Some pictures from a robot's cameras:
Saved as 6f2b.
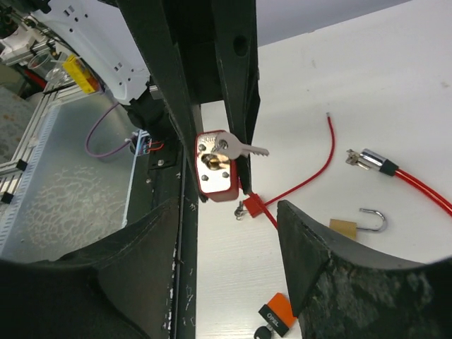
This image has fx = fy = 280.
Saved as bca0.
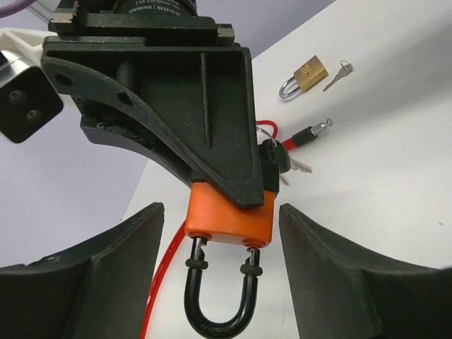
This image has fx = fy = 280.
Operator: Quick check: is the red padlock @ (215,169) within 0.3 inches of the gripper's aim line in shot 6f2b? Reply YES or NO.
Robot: NO.
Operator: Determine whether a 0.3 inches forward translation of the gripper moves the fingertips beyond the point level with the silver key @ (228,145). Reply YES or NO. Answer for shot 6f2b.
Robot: NO.
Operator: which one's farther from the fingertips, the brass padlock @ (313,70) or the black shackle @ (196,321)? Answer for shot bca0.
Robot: The brass padlock.
